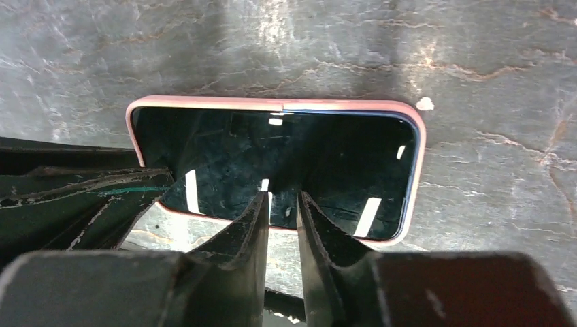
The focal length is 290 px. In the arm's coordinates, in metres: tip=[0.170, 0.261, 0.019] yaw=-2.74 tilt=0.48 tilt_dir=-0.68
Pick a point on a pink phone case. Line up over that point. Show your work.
Pink phone case: at (175, 101)
Going straight down, the gripper lands at: (286, 191)
Gap right in the image ≈ -0.058 m
Gap up in the image ≈ 0.044 m
Image right, in the arm's axes = (cos(yaw), sin(yaw)) = (cos(-2.74), sin(-2.74)) = (-0.920, -0.391)
Image up, in the arm's axes = (-sin(yaw), cos(yaw)) = (0.391, -0.920)
Move = gap right · image right + gap up · image up = -0.058 · (-0.920, -0.391) + 0.044 · (0.391, -0.920) = (0.071, -0.018) m
Goal = tip + move = (0.170, 0.261) + (0.071, -0.018) = (0.241, 0.243) m
Distance to move = √(0.071² + (-0.018)²) = 0.073 m
Lined up before moving (within 0.02 m)? 0.073 ≥ 0.02, so no
